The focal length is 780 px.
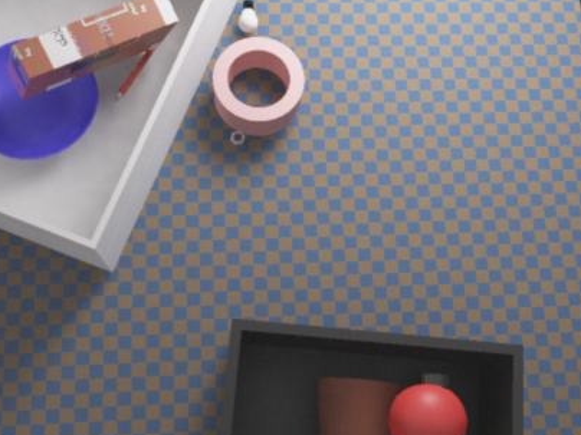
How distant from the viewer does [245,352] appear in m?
0.895

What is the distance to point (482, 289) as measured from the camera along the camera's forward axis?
93.8 cm

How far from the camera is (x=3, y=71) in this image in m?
0.953

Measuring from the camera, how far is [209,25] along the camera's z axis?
92.0 centimetres

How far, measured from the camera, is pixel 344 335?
0.791m

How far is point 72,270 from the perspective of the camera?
91.0cm

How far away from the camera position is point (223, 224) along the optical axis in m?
0.937

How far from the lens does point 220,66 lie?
3.084ft
